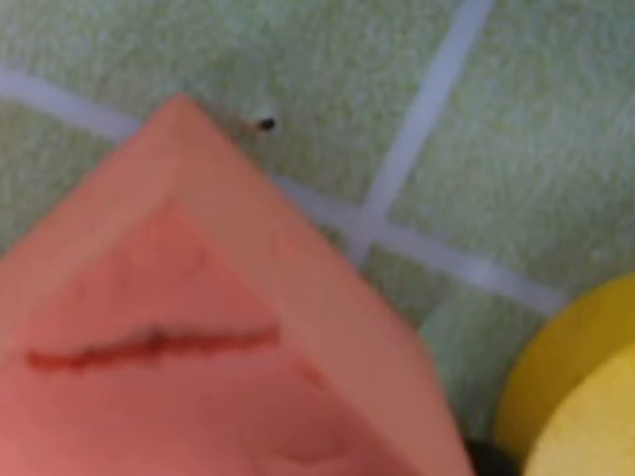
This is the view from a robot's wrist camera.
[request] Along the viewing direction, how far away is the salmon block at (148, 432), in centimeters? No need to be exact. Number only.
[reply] 8
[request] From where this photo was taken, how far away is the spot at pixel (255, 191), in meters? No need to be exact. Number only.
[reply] 0.10
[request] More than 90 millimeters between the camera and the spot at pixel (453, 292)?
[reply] Yes.
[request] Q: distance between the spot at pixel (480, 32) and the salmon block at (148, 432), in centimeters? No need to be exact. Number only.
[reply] 5
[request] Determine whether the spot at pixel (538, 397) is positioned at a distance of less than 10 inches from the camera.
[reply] Yes.
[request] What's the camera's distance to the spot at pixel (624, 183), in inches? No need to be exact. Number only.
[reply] 5
